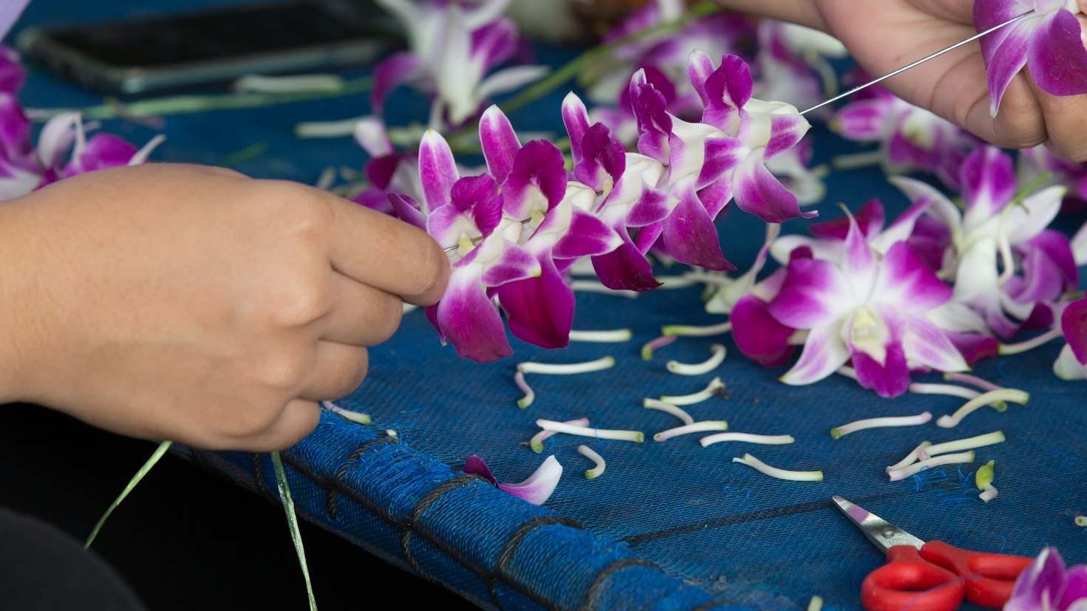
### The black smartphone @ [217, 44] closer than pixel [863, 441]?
no

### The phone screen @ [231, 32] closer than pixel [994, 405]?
no

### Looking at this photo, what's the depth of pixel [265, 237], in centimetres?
51.7

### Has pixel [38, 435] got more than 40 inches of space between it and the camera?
no

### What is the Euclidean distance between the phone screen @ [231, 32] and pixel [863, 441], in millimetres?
415

